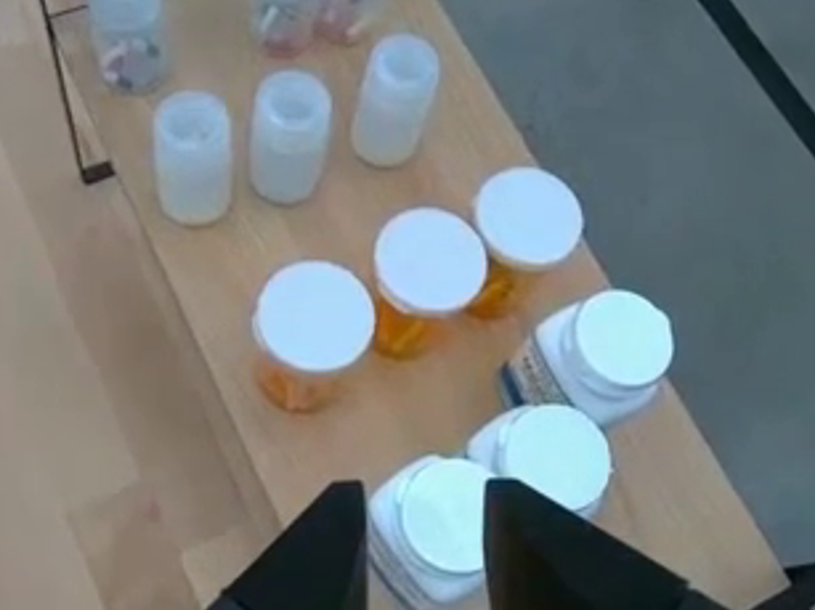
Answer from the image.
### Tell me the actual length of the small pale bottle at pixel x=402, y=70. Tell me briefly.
Maybe 0.061m.

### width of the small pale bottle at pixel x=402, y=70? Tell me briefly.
Probably around 0.031m.

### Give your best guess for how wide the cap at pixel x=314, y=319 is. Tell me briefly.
Something like 0.043m.

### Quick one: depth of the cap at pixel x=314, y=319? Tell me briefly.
About 0.326m from the camera.

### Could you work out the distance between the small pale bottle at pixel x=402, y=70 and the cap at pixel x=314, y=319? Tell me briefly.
That's roughly 0.134m.

